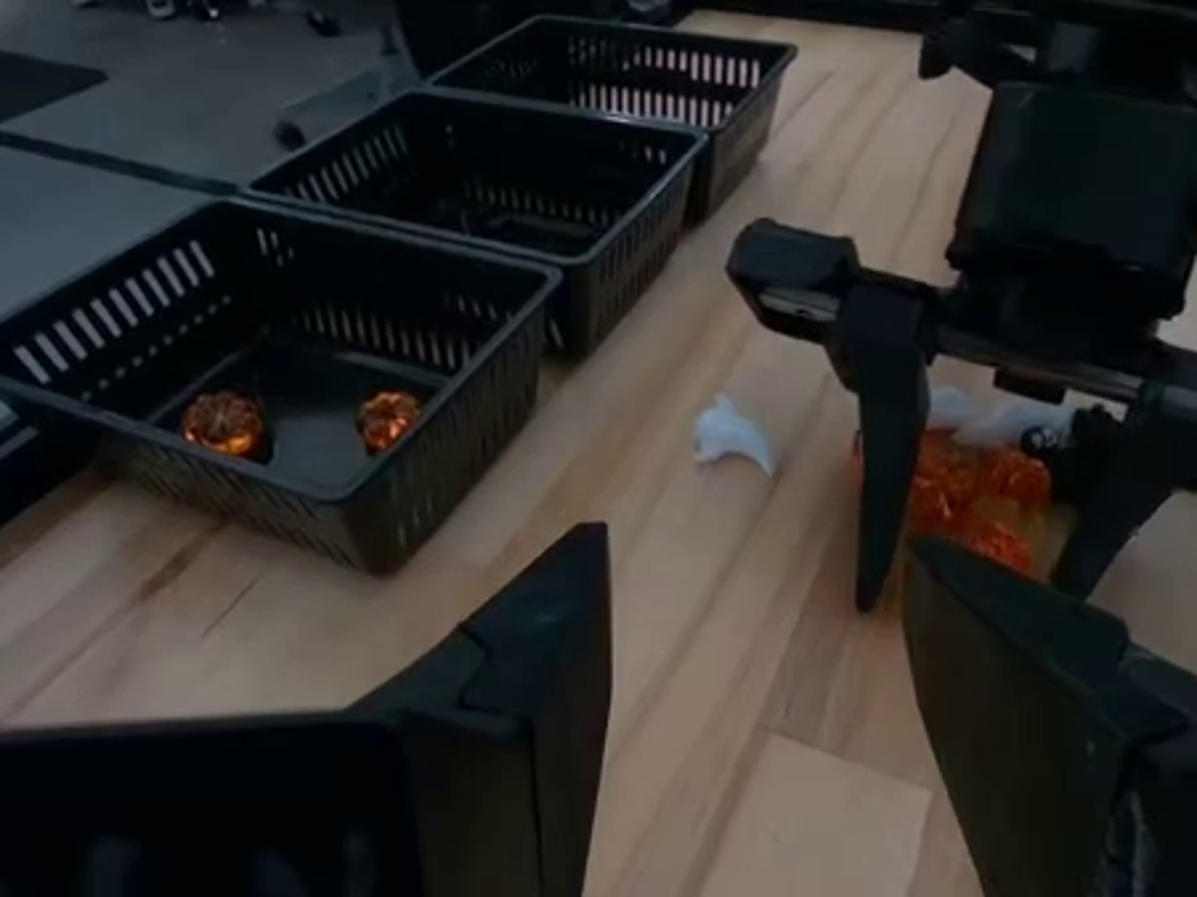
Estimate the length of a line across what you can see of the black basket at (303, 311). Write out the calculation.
True size ≈ 15.7 cm
Edge pixels: (9, 314), (513, 432)
Apparent size = √((513 − 9)² + (432 − 314)²) = 518 px
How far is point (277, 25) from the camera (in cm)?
320.1
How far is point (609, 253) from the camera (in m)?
0.301
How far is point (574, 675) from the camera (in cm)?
7.8
